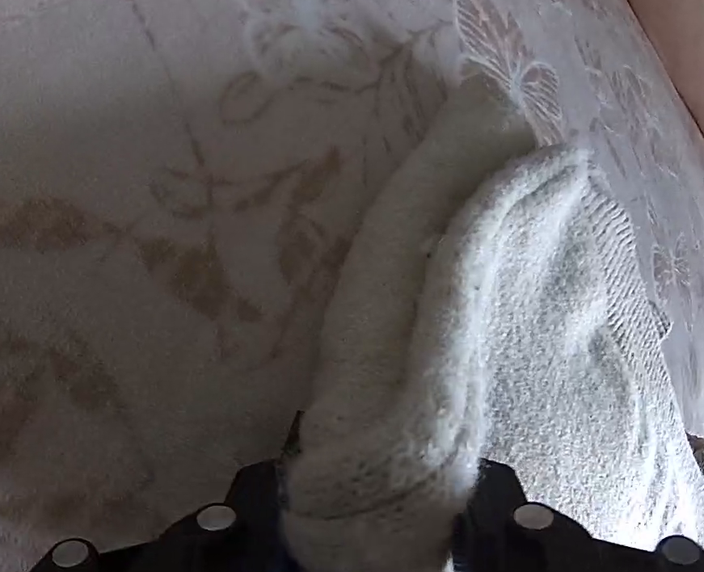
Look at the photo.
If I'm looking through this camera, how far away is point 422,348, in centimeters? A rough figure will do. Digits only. 11
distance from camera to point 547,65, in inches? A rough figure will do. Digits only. 12
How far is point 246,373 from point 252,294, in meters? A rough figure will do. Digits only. 0.02
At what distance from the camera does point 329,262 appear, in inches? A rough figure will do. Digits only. 6
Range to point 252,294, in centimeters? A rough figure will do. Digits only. 13
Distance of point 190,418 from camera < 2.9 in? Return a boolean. False
